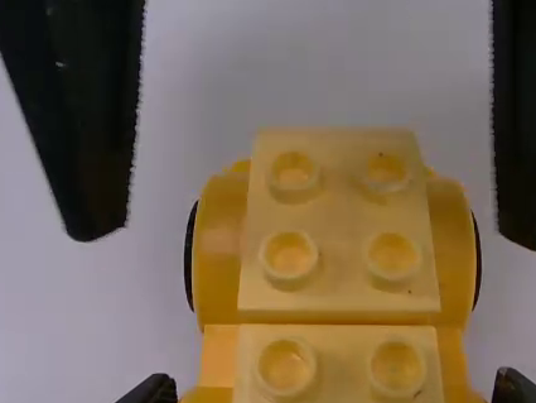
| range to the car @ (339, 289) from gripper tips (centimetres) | 2.7 |
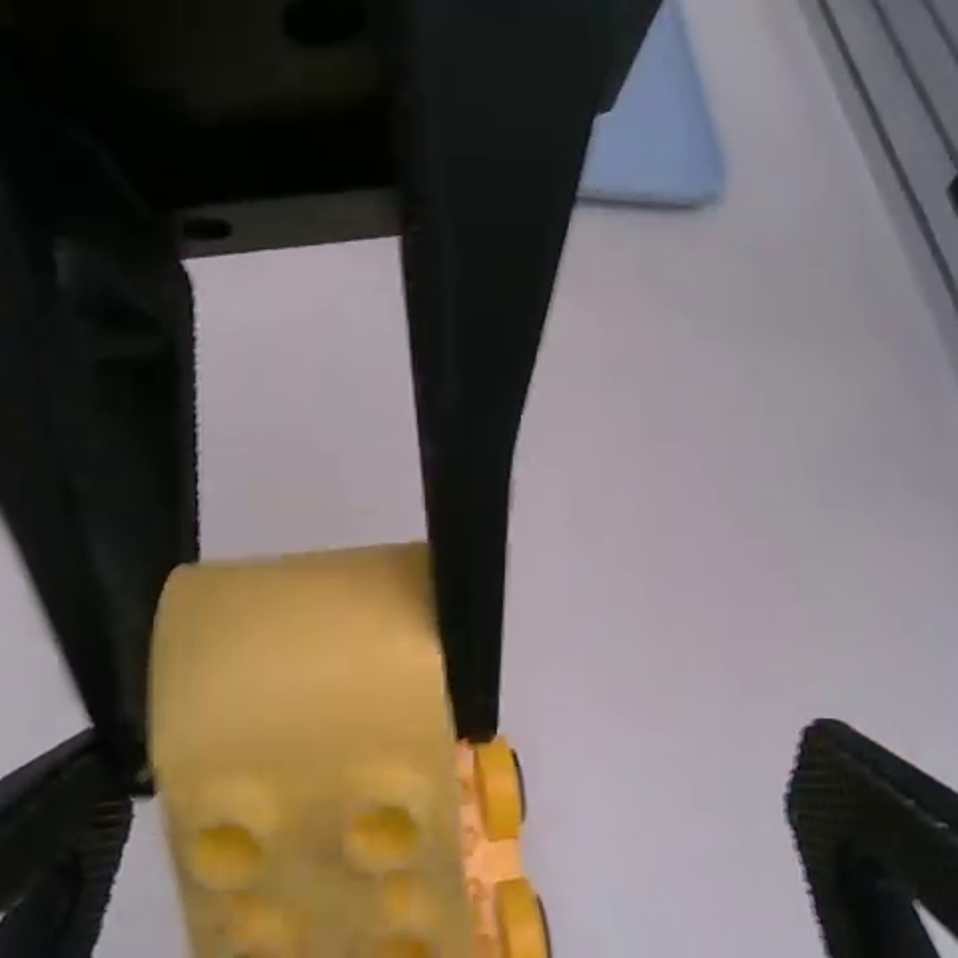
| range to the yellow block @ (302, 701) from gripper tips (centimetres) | 2.5 |
